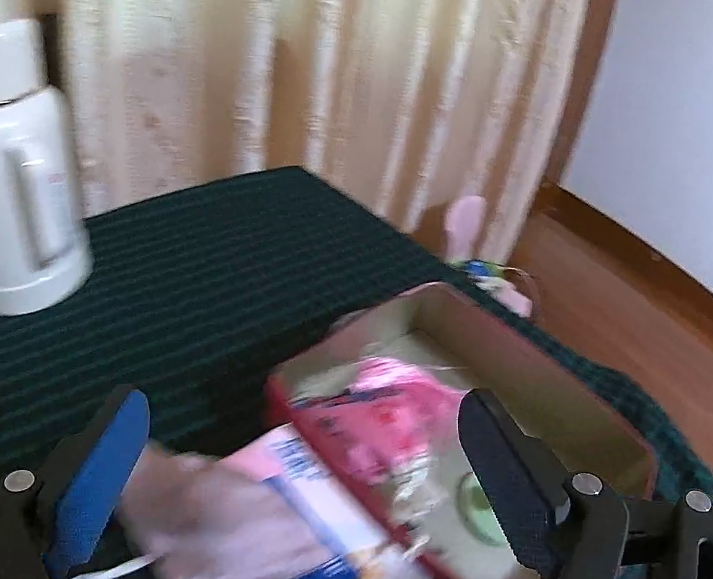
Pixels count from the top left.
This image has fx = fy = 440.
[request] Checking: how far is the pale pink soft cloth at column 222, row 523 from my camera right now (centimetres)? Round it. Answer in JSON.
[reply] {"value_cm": 17}
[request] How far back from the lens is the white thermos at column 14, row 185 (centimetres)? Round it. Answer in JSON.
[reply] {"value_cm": 24}
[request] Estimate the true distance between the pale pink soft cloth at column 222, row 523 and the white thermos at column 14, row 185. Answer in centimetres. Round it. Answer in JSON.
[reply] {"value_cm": 27}
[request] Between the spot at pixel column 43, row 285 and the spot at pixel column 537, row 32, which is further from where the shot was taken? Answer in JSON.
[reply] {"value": "spot at pixel column 537, row 32"}
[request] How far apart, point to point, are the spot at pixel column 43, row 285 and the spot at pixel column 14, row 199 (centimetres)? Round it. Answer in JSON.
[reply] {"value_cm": 9}
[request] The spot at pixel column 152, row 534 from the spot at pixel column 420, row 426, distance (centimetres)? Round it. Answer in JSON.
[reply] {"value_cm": 17}
